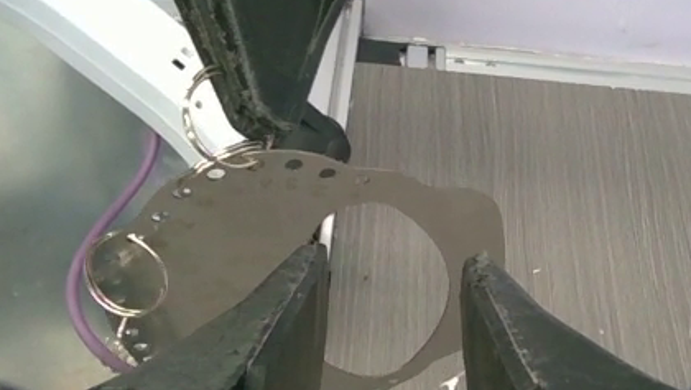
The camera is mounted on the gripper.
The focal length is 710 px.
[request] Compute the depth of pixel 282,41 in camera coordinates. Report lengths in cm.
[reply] 16.7 cm
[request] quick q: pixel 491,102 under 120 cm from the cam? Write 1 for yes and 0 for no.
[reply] 1
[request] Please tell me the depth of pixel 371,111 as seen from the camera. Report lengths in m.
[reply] 0.669 m
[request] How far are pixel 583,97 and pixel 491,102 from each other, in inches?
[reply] 3.7 in
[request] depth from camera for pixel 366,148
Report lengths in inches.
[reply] 25.3 in
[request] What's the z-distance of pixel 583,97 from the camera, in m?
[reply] 0.681 m
